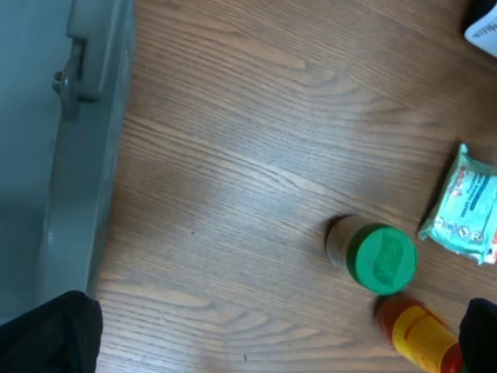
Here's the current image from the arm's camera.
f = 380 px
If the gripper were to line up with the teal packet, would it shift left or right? right
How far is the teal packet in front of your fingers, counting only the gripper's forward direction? roughly 0.307 meters
